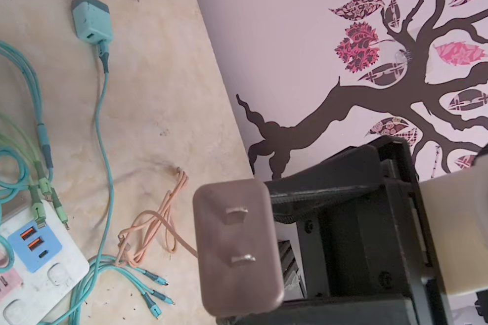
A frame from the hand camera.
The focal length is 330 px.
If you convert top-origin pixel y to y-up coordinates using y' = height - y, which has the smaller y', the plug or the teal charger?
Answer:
The plug
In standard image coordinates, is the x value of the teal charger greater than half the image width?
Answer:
No
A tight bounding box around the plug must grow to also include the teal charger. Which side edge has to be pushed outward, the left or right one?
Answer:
Left
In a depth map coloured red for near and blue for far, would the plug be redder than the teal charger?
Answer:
Yes
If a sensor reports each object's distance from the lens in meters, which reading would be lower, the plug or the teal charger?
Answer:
The plug
